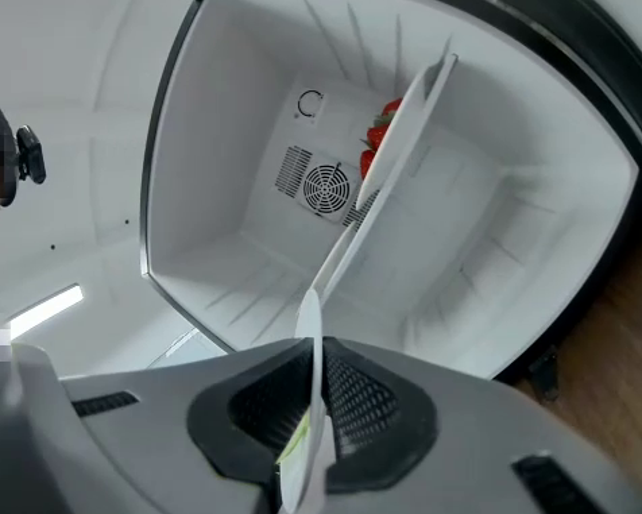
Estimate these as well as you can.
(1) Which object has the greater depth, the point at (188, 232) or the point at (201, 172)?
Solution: the point at (188, 232)
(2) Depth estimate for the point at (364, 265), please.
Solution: 368 millimeters
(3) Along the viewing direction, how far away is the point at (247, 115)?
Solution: 253 millimeters
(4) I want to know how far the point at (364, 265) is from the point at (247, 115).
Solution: 318 millimeters
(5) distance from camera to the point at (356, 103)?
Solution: 271 millimeters
